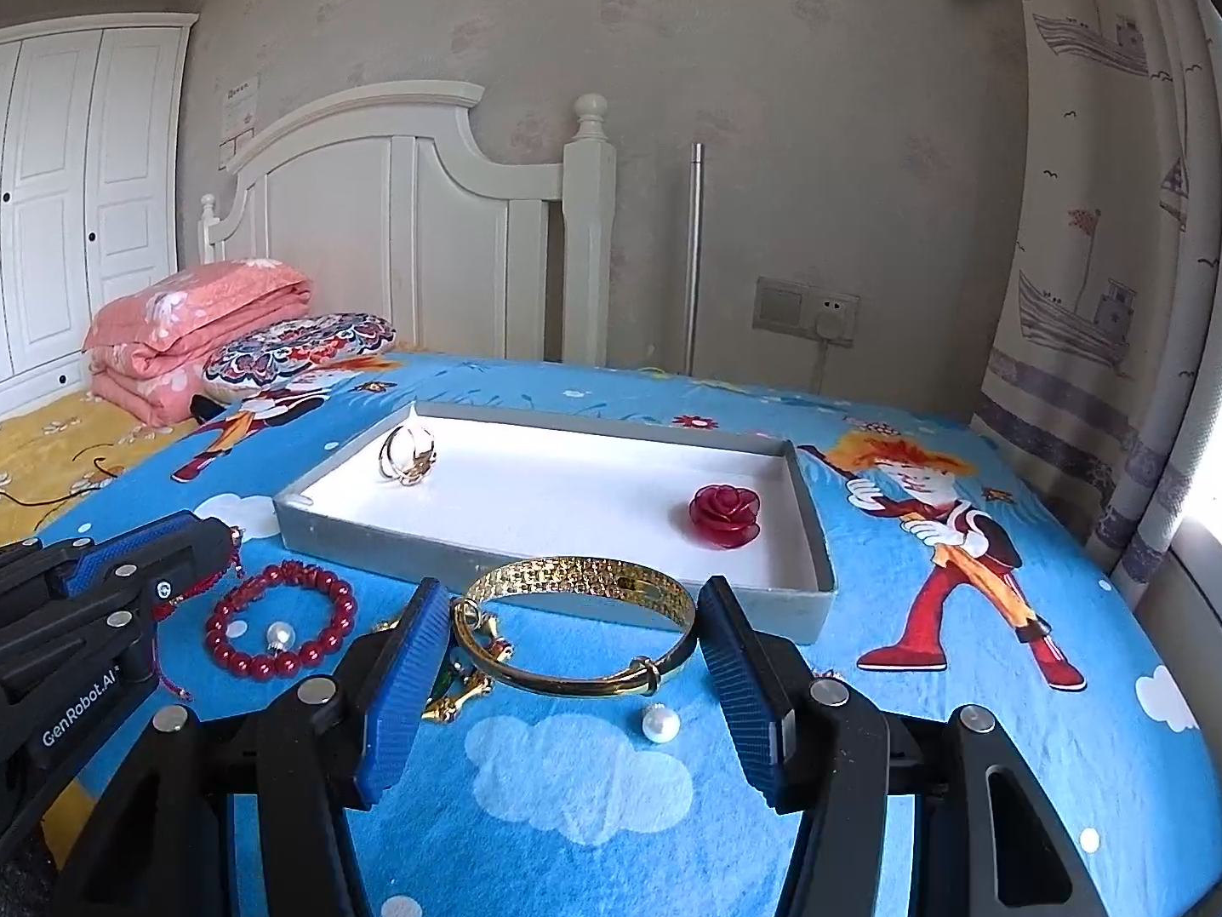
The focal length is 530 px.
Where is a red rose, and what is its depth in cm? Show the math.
Position in the image: (723, 514)
Endpoints: (724, 484), (724, 547)
Apparent span = 547 - 484 = 63 px
Physical span ~ 3.7 cm
Distance from the camera = focal length * physical span / apparent span = 530 * 3.7 / 63 = 31.1 cm
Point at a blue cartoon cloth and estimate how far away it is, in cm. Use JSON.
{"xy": [539, 849], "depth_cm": 13.6}
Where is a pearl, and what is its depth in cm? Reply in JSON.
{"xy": [657, 718], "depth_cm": 17.7}
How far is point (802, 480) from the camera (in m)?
0.301
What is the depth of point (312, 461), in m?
0.384
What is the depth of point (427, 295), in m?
1.075
